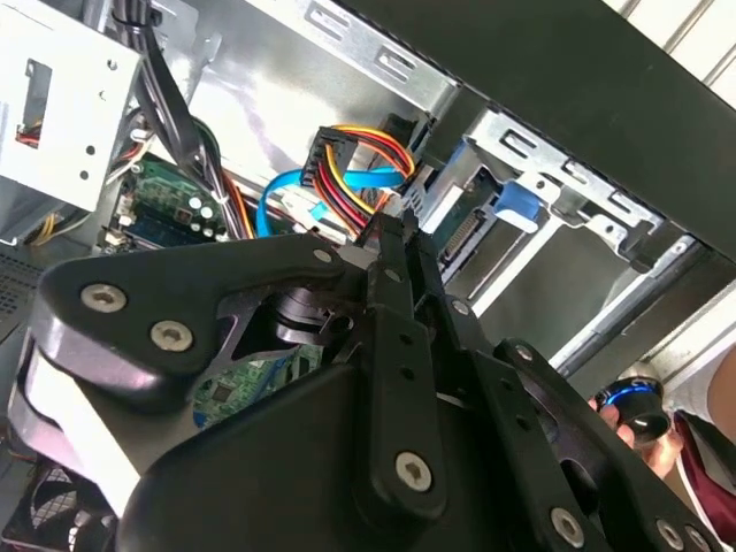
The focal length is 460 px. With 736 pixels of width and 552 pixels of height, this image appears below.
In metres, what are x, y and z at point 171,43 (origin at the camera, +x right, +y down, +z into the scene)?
(-0.096, -0.114, 0.223)

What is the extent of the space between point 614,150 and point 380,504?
5.19 inches

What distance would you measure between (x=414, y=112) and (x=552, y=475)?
0.245 m

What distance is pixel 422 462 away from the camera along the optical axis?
65mm

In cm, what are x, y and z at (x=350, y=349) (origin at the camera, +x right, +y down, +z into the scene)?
(-0.3, 1.6, 9.8)

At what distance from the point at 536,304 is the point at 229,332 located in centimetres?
20.9

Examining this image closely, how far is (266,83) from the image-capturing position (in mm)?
291

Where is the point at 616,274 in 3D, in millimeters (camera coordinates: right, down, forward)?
(109, 0, 196)

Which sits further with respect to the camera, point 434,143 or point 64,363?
point 434,143

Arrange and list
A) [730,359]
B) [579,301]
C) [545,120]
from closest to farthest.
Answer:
[545,120]
[579,301]
[730,359]

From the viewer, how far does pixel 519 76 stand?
0.425ft

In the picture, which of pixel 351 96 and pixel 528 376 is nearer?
pixel 528 376

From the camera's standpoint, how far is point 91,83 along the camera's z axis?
0.139 metres

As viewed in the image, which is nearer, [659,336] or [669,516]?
[669,516]

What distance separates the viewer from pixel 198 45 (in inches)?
8.85

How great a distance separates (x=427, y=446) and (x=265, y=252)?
0.055 metres

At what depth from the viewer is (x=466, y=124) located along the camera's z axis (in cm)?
14.1

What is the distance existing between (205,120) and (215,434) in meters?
0.286

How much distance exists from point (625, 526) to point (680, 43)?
32.5 cm

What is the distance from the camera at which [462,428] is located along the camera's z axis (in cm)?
8.6

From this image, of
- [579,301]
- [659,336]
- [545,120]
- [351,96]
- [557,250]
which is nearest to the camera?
[545,120]

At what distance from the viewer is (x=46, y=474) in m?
0.335

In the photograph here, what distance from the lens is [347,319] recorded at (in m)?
0.112
